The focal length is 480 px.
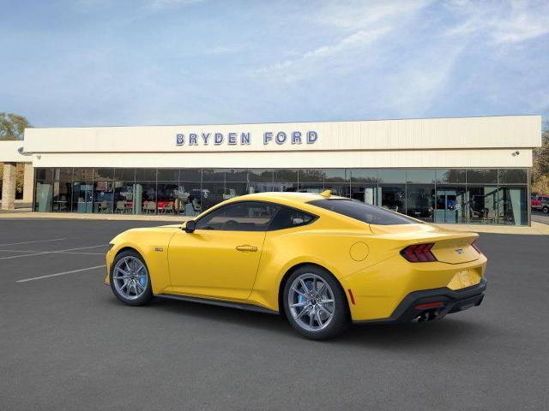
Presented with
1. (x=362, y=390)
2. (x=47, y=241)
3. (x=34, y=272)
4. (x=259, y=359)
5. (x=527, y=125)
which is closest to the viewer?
(x=362, y=390)

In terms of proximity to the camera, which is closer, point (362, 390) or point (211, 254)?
point (362, 390)

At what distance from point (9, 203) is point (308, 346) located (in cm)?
4693

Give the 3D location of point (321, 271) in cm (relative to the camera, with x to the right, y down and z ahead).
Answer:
(44, 63, 455)

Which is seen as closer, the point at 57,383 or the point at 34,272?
the point at 57,383

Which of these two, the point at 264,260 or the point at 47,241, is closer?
the point at 264,260

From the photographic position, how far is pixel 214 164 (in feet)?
112

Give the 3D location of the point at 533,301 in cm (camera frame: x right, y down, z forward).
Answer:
(361, 134, 668)

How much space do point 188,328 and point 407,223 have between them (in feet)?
8.43

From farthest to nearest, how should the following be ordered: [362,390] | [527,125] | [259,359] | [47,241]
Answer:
[527,125]
[47,241]
[259,359]
[362,390]

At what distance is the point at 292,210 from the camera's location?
200 inches

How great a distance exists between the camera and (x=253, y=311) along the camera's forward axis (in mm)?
5355

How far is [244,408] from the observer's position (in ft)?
10.1

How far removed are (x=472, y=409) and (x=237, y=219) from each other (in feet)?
10.2

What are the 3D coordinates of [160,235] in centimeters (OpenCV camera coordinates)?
(-140, 36, 591)

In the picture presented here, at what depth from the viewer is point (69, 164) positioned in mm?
37156

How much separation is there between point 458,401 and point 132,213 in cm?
3468

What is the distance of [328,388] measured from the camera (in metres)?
3.43

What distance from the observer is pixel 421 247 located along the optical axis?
427 cm

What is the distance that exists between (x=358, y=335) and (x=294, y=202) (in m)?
1.52

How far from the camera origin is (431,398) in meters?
3.26

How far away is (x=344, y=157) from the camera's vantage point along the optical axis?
104 feet

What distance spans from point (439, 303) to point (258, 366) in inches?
66.1
